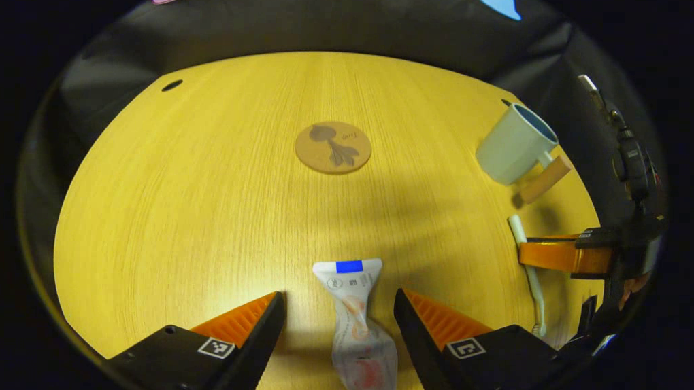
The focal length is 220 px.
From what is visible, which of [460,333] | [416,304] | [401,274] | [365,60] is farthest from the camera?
[365,60]

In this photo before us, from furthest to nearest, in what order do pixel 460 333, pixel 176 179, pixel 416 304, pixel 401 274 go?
pixel 176 179 > pixel 401 274 > pixel 416 304 > pixel 460 333

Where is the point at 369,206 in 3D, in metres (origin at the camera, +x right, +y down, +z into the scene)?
(0.021, 0.012, 0.197)

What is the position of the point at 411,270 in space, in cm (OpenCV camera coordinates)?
(5.5, 7.1, 16.6)

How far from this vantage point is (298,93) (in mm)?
297

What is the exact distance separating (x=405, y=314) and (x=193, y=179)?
241mm

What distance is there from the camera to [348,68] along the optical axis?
375mm

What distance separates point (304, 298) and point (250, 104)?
29.1 centimetres

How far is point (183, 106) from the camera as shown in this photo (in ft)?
0.85

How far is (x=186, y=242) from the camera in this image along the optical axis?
15.4 cm

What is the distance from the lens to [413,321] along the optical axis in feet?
0.33

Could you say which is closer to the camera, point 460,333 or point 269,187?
point 460,333

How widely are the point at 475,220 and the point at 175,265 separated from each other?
0.982ft

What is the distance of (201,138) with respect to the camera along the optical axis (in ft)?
0.73

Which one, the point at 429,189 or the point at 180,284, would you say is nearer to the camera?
the point at 180,284

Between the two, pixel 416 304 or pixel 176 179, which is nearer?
pixel 416 304

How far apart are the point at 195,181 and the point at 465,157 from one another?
323 millimetres

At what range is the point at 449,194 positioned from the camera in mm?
215

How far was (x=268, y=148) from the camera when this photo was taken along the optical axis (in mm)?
226

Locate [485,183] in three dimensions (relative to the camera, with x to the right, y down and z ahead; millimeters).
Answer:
(172, -19, 231)

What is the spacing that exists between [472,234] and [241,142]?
0.28m

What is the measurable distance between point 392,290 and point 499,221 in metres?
0.16

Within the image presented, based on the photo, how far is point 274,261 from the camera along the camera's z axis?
0.523 feet
